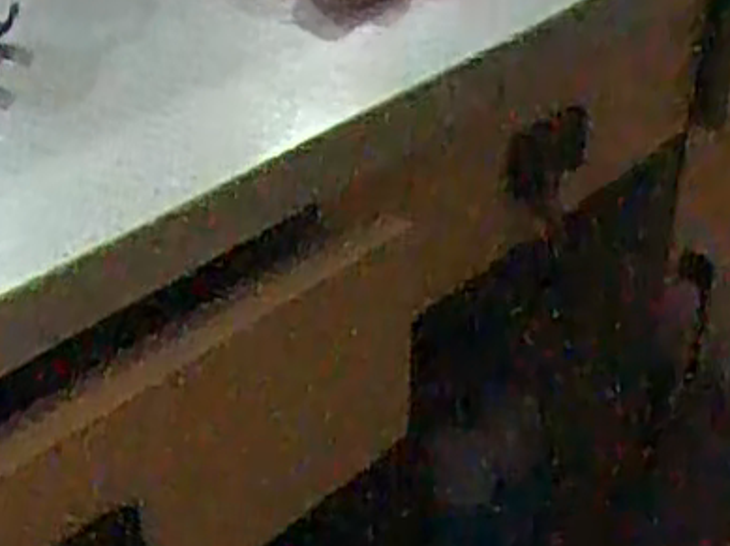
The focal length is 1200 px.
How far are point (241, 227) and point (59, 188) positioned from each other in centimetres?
7.7

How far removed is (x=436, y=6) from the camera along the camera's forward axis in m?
0.65

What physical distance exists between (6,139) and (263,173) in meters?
0.12

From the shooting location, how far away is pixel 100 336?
1.465ft

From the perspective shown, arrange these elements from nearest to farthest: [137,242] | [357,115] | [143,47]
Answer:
[137,242] → [357,115] → [143,47]

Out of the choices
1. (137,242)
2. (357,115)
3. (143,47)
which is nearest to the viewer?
(137,242)

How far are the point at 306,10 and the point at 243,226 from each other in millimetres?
190

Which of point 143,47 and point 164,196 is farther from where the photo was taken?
point 143,47

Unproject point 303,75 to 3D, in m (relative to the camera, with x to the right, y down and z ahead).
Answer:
(-0.030, -0.096, 0.585)

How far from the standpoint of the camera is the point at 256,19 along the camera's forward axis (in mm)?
636

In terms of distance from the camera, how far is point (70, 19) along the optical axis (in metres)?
0.62

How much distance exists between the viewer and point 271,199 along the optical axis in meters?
0.50

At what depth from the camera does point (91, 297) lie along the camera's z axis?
1.450 ft

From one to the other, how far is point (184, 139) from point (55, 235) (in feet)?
0.30

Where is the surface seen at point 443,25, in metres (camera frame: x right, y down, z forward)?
(0.041, -0.131, 0.639)

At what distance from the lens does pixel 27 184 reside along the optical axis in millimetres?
484

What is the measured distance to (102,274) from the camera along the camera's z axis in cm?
44.3

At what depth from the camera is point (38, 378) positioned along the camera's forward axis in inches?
17.13

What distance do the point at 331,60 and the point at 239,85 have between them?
5.2cm

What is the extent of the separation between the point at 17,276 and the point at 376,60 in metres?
0.25

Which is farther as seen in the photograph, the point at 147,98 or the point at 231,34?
the point at 231,34

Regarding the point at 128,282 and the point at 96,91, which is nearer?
the point at 128,282

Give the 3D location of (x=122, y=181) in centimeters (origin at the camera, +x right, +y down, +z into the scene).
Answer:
(-9.8, -3.7, 48.1)
